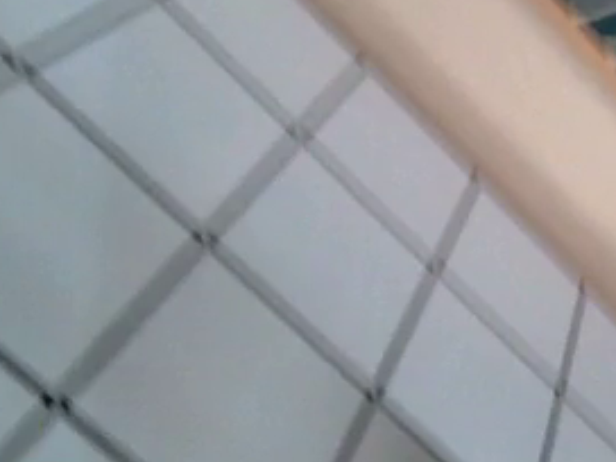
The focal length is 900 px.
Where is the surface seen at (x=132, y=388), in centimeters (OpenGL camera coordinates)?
(-5.9, -5.4, -33.0)

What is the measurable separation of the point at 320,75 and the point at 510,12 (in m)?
0.114

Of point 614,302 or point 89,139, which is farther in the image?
point 614,302

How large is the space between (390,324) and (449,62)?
17.7cm

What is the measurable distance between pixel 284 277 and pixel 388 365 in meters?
0.063

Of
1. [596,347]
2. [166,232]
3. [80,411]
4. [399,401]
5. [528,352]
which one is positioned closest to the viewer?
[80,411]

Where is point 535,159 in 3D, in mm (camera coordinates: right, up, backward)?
(139, 43, -534)

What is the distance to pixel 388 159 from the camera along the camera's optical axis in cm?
50.3

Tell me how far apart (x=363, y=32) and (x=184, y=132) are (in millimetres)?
167

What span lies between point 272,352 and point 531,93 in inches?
9.34

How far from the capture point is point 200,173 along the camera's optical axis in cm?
40.7

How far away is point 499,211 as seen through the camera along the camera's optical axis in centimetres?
54.6

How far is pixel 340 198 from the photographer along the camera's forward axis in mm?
458

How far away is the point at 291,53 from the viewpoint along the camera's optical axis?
0.498 m

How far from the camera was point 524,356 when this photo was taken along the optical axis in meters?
0.482

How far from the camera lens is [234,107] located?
17.51 inches

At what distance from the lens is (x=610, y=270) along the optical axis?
0.553m

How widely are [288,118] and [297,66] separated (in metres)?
0.043

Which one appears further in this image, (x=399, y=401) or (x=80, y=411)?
(x=399, y=401)

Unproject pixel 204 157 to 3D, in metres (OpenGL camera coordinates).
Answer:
(-0.045, 0.033, -0.414)

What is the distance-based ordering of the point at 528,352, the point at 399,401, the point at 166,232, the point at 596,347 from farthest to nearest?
the point at 596,347, the point at 528,352, the point at 399,401, the point at 166,232

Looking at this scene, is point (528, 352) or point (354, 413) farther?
point (528, 352)

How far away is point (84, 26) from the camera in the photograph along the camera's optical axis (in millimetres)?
412
